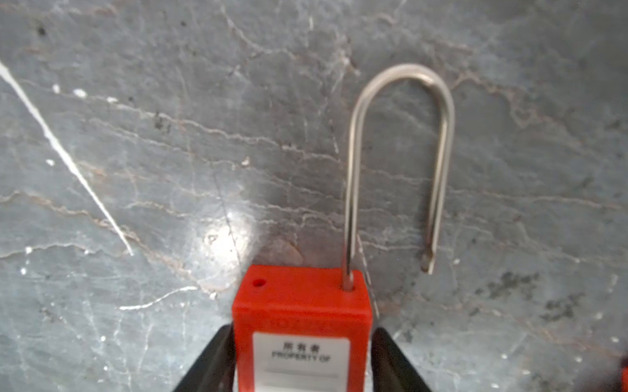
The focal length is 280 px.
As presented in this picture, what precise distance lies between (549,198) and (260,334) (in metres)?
0.09

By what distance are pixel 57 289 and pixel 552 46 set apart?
0.17 meters

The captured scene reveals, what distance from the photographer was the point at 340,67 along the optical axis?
0.07 meters

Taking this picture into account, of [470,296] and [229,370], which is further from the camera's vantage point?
[470,296]

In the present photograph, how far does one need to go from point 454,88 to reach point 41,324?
0.548 ft

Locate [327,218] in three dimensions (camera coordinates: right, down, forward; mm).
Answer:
(4, 7, 89)

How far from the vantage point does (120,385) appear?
11.7 centimetres

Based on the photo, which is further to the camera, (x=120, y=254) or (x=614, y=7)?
(x=120, y=254)

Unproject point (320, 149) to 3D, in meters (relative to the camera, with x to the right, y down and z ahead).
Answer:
(0.002, -0.013, 0.082)

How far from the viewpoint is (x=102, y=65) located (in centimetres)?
7.6

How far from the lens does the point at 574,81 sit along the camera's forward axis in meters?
0.07

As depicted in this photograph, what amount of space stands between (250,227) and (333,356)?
4.3cm

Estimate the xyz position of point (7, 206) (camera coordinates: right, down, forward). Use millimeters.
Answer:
(-105, 3, 92)

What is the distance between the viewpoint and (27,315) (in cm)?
10.7

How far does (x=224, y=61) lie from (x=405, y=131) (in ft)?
0.18

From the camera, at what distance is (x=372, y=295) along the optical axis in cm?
9.8

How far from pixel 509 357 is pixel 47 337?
177 millimetres

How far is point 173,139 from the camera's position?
0.08m

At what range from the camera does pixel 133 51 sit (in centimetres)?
7.4

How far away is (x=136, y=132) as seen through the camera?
0.08 metres
